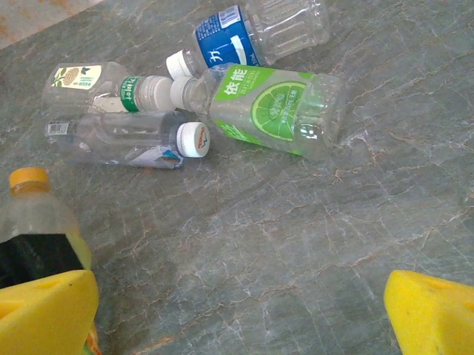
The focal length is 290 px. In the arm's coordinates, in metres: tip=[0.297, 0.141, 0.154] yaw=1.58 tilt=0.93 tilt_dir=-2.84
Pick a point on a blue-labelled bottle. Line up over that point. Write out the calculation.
Blue-labelled bottle: at (255, 33)
Spot straight below the gripper: (310, 294)
Gap right in the picture ≈ -0.017 m
Gap up in the picture ≈ 0.212 m
Picture right, in the arm's axes = (cos(yaw), sin(yaw)) = (cos(1.58), sin(1.58)) = (-0.009, 1.000)
Picture up, in the arm's axes = (-sin(yaw), cos(yaw)) = (-1.000, -0.009)
Move = gap right × picture right + gap up × picture up = -0.017 × (-0.009, 1.000) + 0.212 × (-1.000, -0.009) = (-0.212, -0.019) m
New position = tip + move = (0.297, 0.141) + (-0.212, -0.019) = (0.085, 0.122) m
Length of the move = √((-0.212)² + (-0.019)²) = 0.213 m
Lined up already (within 0.02 m)? 0.213 ≥ 0.02, so no
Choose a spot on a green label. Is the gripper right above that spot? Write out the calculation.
Green label: at (127, 89)
Spot straight below the gripper: (310, 294)
Gap right in the picture ≈ -0.157 m
Gap up in the picture ≈ 0.196 m
Picture right, in the arm's axes = (cos(yaw), sin(yaw)) = (cos(1.58), sin(1.58)) = (-0.009, 1.000)
Picture up, in the arm's axes = (-sin(yaw), cos(yaw)) = (-1.000, -0.009)
Move = gap right × picture right + gap up × picture up = -0.157 × (-0.009, 1.000) + 0.196 × (-1.000, -0.009) = (-0.195, -0.159) m
New position = tip + move = (0.297, 0.141) + (-0.195, -0.159) = (0.102, -0.018) m
Length of the move = √((-0.195)² + (-0.159)²) = 0.252 m
Lined up (within 0.02 m)? 0.252 ≥ 0.02, so no
